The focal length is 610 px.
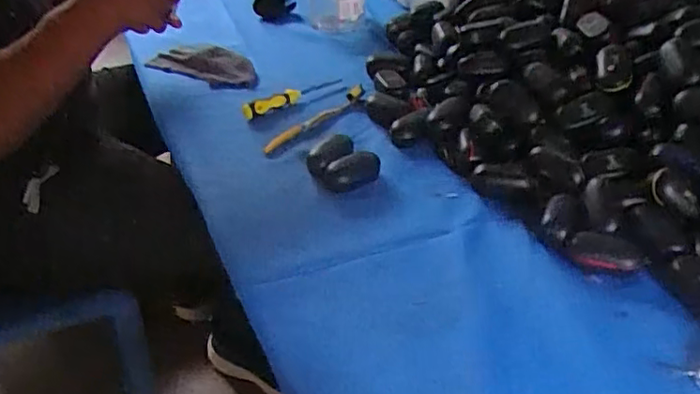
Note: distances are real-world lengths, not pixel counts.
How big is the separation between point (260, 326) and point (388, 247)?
5.96 inches

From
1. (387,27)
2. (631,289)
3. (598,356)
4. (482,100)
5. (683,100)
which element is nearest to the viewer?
(598,356)

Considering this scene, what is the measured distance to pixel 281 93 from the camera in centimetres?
83.2

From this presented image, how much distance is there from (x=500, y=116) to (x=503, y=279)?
205 millimetres

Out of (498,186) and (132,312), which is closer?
(498,186)

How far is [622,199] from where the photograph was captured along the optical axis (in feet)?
1.953

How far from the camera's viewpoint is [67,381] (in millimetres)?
1038

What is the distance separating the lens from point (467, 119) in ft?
2.258

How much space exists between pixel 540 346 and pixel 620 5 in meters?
0.481

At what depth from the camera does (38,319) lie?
829 mm

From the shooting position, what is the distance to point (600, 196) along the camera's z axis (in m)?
0.597

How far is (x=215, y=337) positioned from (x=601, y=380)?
0.898 m

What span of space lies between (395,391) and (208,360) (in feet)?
2.761

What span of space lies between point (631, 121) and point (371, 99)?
1.049ft

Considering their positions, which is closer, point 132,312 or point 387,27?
point 132,312

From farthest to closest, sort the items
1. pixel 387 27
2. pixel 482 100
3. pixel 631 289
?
pixel 387 27 > pixel 482 100 > pixel 631 289

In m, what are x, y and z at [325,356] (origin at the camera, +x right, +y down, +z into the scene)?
(-0.020, 0.132, 0.499)

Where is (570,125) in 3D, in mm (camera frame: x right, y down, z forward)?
(241, -79, 664)

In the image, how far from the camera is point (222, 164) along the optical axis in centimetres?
72.5

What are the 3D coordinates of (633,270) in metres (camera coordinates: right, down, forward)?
(0.256, 0.067, 0.548)

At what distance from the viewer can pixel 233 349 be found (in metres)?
1.215

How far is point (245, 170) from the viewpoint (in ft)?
2.343

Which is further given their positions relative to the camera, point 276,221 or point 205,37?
point 205,37
